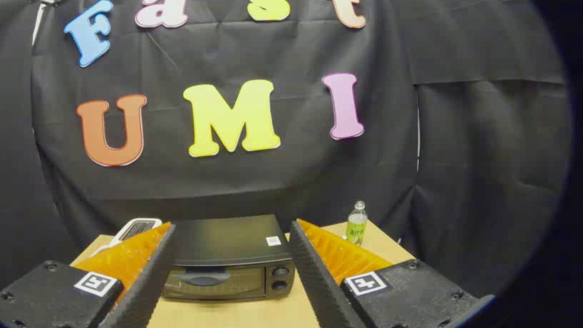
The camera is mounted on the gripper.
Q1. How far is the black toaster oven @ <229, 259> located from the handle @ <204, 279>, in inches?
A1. about 3.0 inches

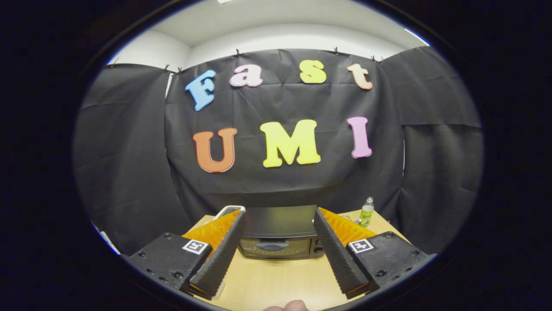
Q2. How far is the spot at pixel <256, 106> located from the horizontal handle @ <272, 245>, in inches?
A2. about 35.3 inches

